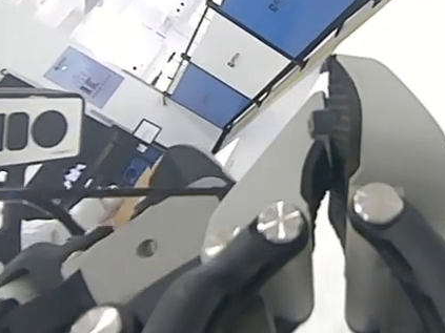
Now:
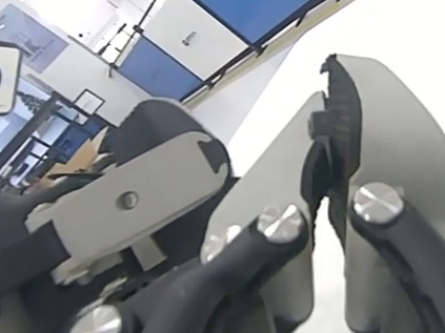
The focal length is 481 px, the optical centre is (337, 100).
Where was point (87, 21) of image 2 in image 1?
[140, 54]
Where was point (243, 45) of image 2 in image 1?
[286, 61]
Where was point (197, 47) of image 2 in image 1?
[242, 68]
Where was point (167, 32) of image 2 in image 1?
[213, 56]
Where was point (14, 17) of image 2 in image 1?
[73, 58]
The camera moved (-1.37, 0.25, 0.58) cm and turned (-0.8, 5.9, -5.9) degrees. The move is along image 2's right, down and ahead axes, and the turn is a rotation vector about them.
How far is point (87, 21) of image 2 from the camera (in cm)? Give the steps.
In image 1: (140, 54)
Lens distortion: too large to triangulate
Depth by eye ≈ 591.3 cm
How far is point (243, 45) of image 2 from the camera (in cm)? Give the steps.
In image 1: (286, 61)
Lens distortion: small
Without the rotation = (286, 61) rotated by (0.8, -5.9, 5.9) degrees = (240, 46)
Disparity in x = 240 − 243 = -3 px, too small to triangulate
Depth by eye ≈ 406.2 cm
